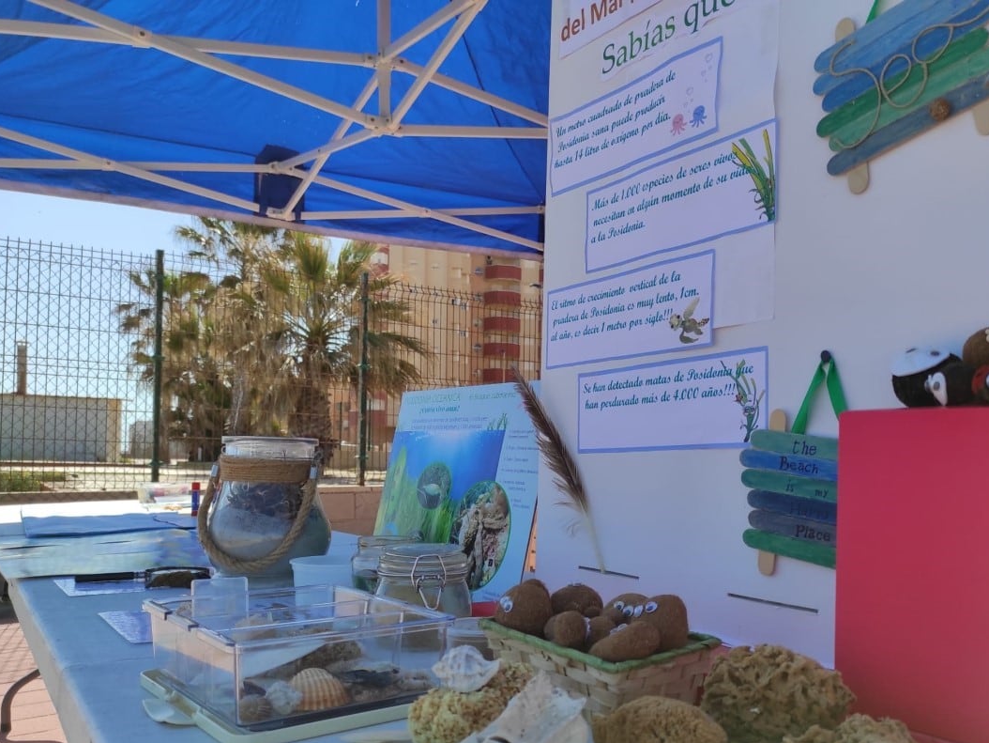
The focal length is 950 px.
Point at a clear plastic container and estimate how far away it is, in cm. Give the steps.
Pixel: (296, 653)
Edge pixels: (156, 653), (442, 653)
Apparent span = 442 - 156 = 286 px
Real span: about 23.3 cm
Depth = focal length * real span / apparent span = 950 * 23.3 / 286 = 77.4 cm
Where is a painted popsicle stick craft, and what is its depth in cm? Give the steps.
Pixel: (795, 483)
Edge pixels: (770, 572), (824, 353)
Apparent span = sqrt((824 - 770)^2 + (572 - 353)^2) = 226 px
Real span: about 19.7 cm
Depth = focal length * real span / apparent span = 950 * 19.7 / 226 = 82.8 cm
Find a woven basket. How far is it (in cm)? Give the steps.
Pixel: (603, 673)
Edge pixels: (494, 652), (705, 678)
Apparent span = sqrt((705 - 494)^2 + (678 - 652)^2) = 213 px
Real span: about 15.6 cm
Depth = focal length * real span / apparent span = 950 * 15.6 / 213 = 69.6 cm
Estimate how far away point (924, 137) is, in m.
0.750
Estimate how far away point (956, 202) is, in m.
0.730
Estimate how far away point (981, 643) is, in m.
0.601
